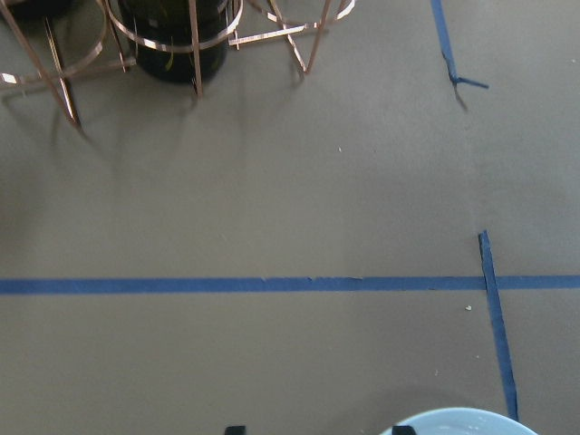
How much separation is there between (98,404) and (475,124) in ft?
1.115

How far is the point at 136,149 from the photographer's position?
0.291 metres

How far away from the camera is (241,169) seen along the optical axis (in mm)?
301

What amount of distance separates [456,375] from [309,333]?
0.103m

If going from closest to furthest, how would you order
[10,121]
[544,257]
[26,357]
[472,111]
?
[26,357] → [10,121] → [544,257] → [472,111]

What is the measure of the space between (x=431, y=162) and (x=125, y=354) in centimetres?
25.6

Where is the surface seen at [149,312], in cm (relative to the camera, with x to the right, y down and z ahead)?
(-8.7, 5.7, 25.9)

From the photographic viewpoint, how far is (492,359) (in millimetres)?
288

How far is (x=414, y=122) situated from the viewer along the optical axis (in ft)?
1.117

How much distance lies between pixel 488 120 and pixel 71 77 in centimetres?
32.8

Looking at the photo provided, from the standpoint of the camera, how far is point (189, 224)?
281mm

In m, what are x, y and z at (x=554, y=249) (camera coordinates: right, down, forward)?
(0.204, 0.023, 0.326)

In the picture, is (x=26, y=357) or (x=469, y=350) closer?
(x=26, y=357)

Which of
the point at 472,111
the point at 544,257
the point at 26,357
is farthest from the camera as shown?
the point at 472,111

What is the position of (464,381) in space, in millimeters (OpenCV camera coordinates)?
(116, 107, 280)

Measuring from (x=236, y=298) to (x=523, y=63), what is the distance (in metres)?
0.334

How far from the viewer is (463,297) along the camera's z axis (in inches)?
11.78

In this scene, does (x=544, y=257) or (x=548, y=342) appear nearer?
(x=548, y=342)

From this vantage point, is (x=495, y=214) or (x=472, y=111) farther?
(x=472, y=111)

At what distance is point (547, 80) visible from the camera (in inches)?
15.09

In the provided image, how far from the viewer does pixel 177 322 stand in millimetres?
260

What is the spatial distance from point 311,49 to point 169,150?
14.6 centimetres

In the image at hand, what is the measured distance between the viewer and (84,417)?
235 mm
